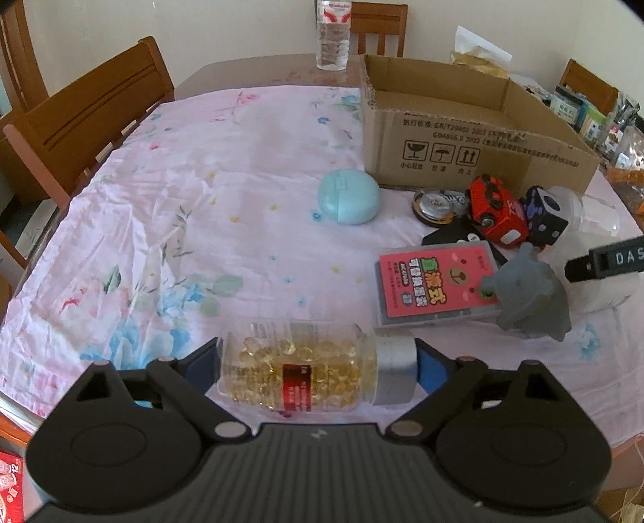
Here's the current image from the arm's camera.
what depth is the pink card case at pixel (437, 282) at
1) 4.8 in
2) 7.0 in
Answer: 2
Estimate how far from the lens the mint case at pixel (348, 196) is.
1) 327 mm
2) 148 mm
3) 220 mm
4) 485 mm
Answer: 3
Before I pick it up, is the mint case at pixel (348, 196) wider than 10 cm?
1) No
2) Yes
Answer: 1
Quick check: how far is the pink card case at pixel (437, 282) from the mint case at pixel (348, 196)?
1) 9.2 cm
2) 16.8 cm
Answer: 1
